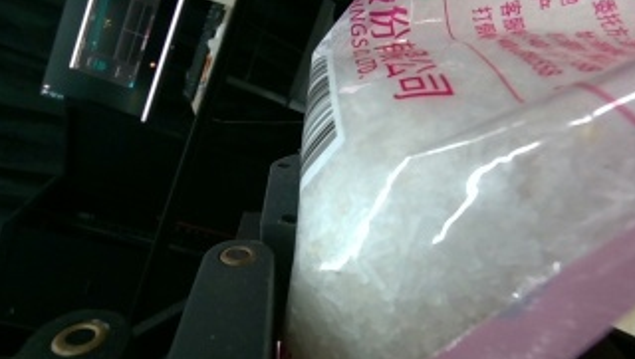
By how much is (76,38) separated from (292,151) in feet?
2.81

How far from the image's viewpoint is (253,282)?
2.75 inches

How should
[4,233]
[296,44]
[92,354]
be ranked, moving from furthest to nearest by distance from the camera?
1. [296,44]
2. [4,233]
3. [92,354]

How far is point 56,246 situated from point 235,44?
0.85 metres

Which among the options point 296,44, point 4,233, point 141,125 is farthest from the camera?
point 296,44

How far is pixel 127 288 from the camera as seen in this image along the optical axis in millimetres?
1417

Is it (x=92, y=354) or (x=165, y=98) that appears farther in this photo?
(x=165, y=98)

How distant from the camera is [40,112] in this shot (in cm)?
169.8

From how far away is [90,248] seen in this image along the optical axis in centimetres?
136.3

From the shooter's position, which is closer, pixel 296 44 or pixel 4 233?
pixel 4 233

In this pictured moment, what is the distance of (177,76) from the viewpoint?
154.2 cm

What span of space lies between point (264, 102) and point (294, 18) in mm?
373

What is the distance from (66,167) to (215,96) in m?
0.89

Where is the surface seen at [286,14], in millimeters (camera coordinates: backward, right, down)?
(-1753, -125, -665)

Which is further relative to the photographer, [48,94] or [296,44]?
[296,44]

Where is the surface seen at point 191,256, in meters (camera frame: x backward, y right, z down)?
(-1.506, -0.445, 0.274)

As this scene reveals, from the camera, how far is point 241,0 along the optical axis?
1.08 meters

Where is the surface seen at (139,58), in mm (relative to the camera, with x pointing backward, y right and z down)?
(-1470, -606, -413)

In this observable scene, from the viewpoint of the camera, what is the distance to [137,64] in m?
1.47

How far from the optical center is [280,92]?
1.75 metres

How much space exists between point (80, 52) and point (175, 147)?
43.0 cm

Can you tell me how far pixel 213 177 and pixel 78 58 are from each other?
1.954ft

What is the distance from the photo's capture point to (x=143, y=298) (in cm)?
110.2
